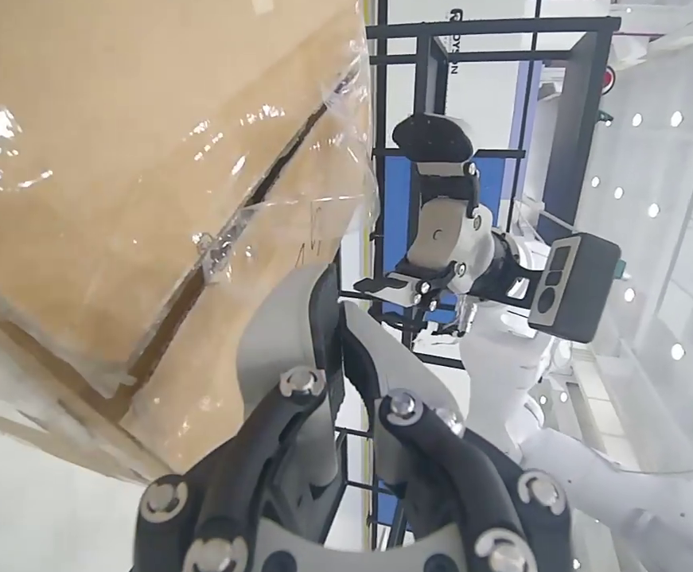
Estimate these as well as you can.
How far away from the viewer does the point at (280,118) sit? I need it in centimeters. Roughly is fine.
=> In camera coordinates, the point at (280,118) has a depth of 18 cm.
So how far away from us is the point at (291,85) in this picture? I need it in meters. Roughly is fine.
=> The range from the camera to the point at (291,85) is 0.19 m.
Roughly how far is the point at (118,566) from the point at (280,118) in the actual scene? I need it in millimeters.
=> The distance of the point at (118,566) from the point at (280,118) is about 421 mm.
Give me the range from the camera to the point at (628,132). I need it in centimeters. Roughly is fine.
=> Measured from the camera, the point at (628,132) is 488 cm away.
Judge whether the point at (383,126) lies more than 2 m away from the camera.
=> yep
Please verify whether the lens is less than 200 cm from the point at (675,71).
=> nope
